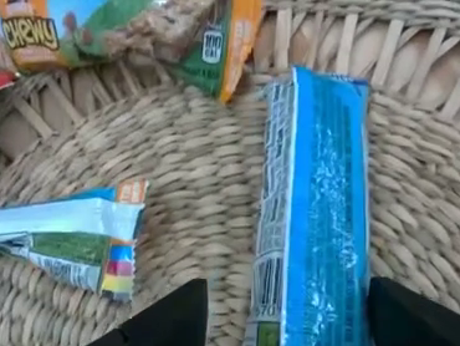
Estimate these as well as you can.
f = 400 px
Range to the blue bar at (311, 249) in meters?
0.107 m.
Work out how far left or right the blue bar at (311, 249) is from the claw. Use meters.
Right 0.005 m.
